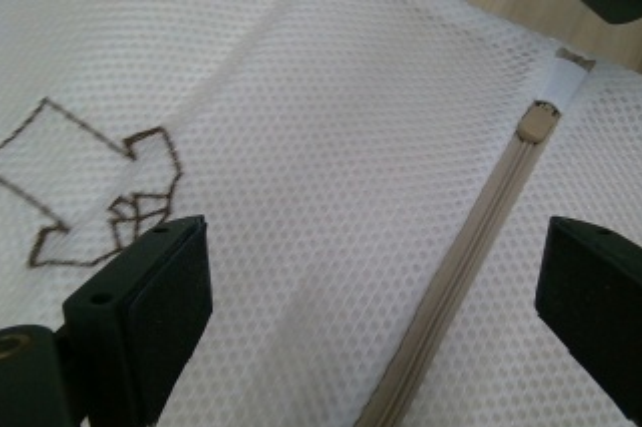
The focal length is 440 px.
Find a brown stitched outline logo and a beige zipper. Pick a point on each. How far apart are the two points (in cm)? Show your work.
Brown stitched outline logo: at (59, 227), depth ~ 14.4 cm
Beige zipper: at (384, 411), depth ~ 13.2 cm
Offset across the image ~ 12.1 cm
Depth offset = 14.4 - 13.2 = 1.2 cm
Total distance = sqrt(offset across the image**2 + depth offset**2) = sqrt(12.1**2 + 1.2**2) = 12.2 cm
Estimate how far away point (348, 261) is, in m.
0.147
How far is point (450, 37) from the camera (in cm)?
19.0
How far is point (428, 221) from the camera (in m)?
0.154
